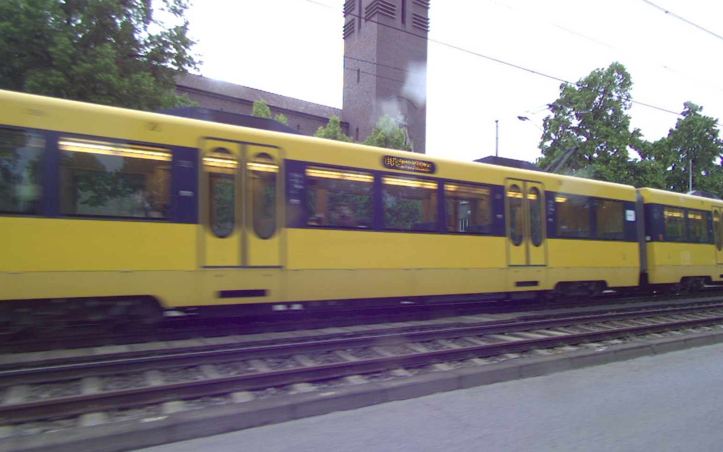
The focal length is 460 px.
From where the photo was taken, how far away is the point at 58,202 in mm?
6494

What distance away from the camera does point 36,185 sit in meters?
6.34

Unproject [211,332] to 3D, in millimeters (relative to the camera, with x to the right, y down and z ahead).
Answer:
(-2633, 1788, 8006)

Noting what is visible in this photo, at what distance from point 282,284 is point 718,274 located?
17.5 metres

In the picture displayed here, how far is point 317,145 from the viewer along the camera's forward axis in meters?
8.82

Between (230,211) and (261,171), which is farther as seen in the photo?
(261,171)

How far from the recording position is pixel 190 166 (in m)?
9.66

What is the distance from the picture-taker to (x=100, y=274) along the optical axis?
6733mm

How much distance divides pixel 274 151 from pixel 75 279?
370cm

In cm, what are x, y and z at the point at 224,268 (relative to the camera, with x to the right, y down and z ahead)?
(-228, 68, 766)

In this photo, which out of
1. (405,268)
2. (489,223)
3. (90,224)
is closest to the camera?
(90,224)

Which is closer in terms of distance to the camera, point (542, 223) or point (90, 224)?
point (90, 224)

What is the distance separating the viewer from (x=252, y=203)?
26.5 feet

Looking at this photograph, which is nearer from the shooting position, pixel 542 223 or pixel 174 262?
pixel 174 262

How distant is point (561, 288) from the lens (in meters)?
12.8

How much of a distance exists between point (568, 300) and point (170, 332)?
10838 mm

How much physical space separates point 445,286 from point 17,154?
864 centimetres

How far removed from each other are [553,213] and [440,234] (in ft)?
13.8

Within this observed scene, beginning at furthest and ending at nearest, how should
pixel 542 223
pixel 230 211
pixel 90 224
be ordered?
pixel 542 223
pixel 230 211
pixel 90 224

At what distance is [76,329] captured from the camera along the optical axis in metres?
6.89

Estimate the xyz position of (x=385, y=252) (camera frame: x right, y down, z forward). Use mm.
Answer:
(474, 512, 9391)

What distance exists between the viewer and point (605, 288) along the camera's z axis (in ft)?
45.7

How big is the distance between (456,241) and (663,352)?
4.46 meters
